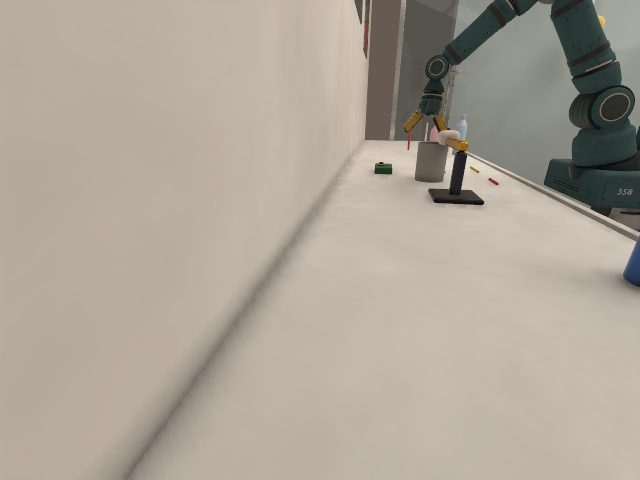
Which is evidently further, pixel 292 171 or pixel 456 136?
pixel 456 136

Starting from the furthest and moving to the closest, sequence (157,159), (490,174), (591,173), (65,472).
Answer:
(490,174)
(591,173)
(157,159)
(65,472)

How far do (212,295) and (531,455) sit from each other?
0.29 meters

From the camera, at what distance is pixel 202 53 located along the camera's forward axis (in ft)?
0.86

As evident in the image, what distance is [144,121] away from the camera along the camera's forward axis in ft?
0.67

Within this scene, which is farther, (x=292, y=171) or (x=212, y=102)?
(x=292, y=171)

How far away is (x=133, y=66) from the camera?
0.626ft

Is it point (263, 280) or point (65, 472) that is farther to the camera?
point (263, 280)

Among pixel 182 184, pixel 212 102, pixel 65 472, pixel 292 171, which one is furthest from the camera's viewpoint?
pixel 292 171

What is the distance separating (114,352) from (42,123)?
0.13 metres

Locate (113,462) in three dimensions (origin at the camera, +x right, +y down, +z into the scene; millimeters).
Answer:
(-133, 143, 198)

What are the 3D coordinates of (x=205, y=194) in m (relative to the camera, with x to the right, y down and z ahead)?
(-0.105, -0.042, 0.281)

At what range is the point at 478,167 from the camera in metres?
1.38

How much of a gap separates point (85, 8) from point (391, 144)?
2.39 meters

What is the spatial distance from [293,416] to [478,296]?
0.29m

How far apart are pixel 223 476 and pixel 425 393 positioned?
0.566ft

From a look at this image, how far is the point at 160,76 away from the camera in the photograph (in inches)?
8.44

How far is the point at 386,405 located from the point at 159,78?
1.007ft

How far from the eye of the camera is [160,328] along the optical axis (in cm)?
23.3

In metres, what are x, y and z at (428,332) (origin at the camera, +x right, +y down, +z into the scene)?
(0.122, 0.104, 0.346)

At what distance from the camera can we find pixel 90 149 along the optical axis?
0.17 metres

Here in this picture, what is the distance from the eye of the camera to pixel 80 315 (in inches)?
6.61

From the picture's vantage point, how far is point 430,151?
3.431 feet
